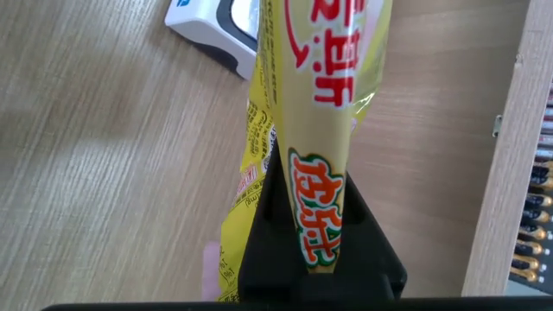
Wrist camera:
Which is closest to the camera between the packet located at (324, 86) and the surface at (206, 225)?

packet located at (324, 86)

